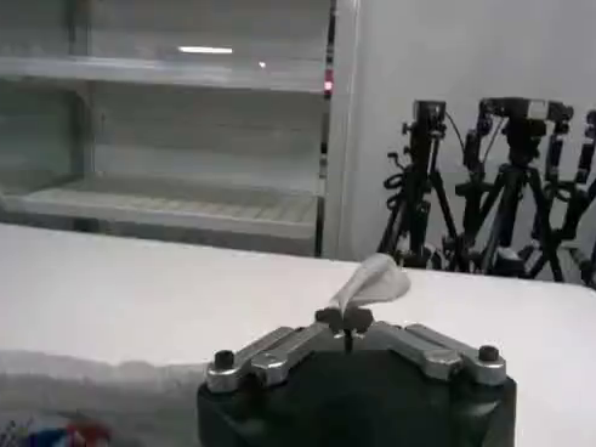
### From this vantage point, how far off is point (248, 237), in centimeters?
~146.5 centimeters

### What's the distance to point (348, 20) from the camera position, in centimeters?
~128.8 centimeters

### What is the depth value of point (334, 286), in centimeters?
~54.5 centimeters

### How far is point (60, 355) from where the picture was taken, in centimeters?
~38.8 centimeters

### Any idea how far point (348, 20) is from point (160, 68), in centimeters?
~62.5 centimeters

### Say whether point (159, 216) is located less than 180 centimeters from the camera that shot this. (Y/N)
Y

